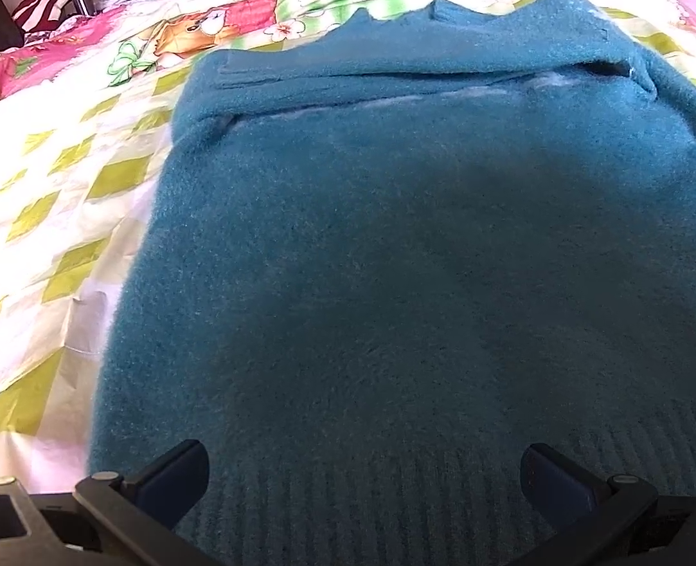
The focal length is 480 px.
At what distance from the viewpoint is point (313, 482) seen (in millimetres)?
152

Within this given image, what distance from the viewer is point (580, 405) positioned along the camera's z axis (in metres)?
0.161

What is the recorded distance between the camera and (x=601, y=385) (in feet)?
0.540

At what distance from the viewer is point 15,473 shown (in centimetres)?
17.7

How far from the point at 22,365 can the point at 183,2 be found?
859mm

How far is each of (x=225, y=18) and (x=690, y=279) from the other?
64.3 cm

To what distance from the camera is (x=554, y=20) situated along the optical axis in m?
0.357

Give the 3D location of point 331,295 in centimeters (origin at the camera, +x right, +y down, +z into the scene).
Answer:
(-0.8, 0.6, 22.1)

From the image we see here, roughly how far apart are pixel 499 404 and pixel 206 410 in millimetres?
114

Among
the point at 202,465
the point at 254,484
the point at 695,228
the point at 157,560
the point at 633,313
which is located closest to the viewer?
the point at 157,560

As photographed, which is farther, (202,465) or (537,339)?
(537,339)

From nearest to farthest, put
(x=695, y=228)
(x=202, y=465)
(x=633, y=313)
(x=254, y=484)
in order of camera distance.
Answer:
(x=202, y=465)
(x=254, y=484)
(x=633, y=313)
(x=695, y=228)

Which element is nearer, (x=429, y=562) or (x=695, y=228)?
(x=429, y=562)

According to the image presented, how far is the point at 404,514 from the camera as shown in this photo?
0.141m

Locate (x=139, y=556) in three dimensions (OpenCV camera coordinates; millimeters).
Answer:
(-34, 42, 62)

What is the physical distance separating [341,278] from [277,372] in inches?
2.33

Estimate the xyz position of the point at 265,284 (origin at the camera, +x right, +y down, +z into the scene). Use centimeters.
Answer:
(-4.0, 0.0, 23.3)

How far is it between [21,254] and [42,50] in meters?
0.894

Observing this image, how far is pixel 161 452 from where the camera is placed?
0.169 metres

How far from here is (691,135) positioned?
268mm

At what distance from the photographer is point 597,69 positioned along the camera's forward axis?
0.329 m

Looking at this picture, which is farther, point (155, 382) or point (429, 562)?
point (155, 382)

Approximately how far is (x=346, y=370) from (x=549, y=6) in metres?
0.399
